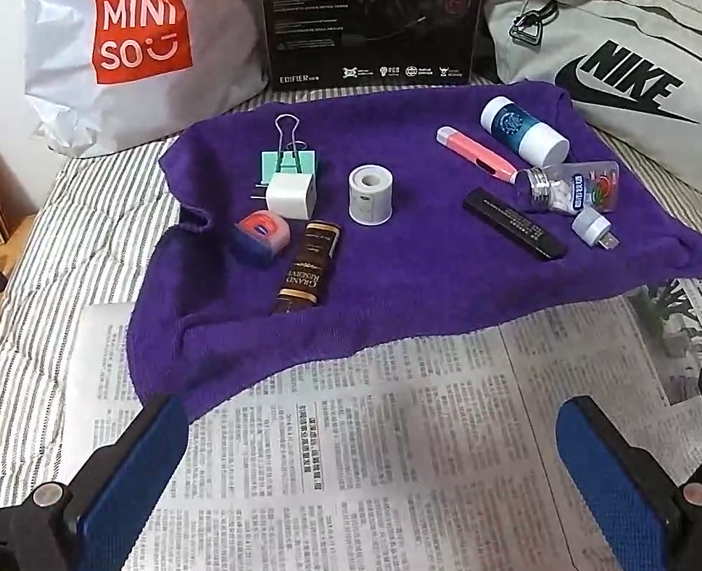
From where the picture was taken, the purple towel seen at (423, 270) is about 27.8 cm away.
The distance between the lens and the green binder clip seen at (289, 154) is 32.1 cm.
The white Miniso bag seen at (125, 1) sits 25.6 cm from the camera.
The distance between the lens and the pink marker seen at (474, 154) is 33.2 cm.
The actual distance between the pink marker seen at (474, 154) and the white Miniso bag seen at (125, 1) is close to 30.3 cm.
